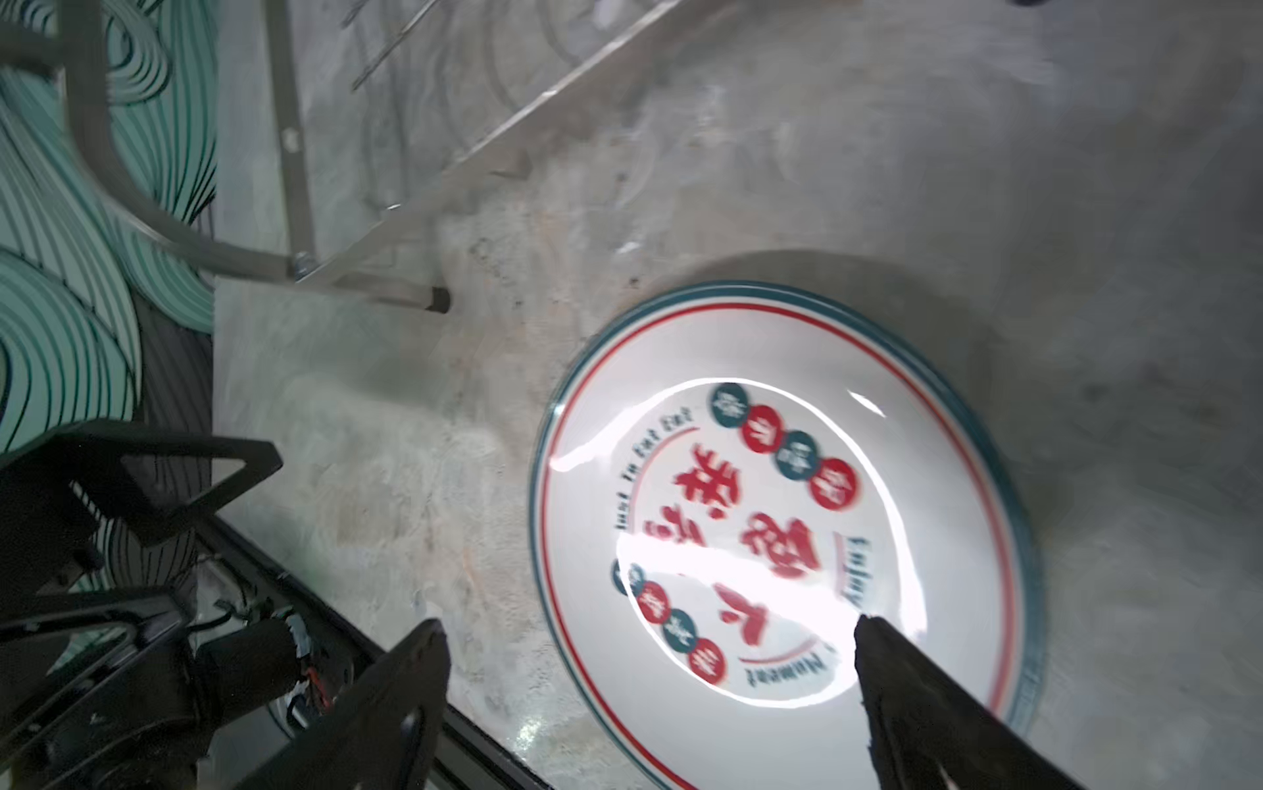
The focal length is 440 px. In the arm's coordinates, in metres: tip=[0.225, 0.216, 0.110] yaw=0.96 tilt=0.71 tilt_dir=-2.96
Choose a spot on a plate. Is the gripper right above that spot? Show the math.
Plate: pixel (787, 519)
Spot straight below the gripper: (777, 520)
Error right in the image ≈ 0.004 m
Error up in the image ≈ 0.001 m
Image right, in the arm's axes = (cos(yaw), sin(yaw)) = (cos(0.96), sin(0.96)) = (0.574, 0.819)
Image up, in the arm's axes = (-sin(yaw), cos(yaw)) = (-0.819, 0.574)
Move = error right · image right + error up · image up = 0.004 · (0.574, 0.819) + 0.001 · (-0.819, 0.574) = (0.001, 0.004) m
Goal = tip + move = (0.225, 0.216) + (0.001, 0.004) = (0.226, 0.220) m
Distance to move = √(0.001² + 0.004²) = 0.004 m
Lined up (within 0.02 m)? 0.004 < 0.02, so yes
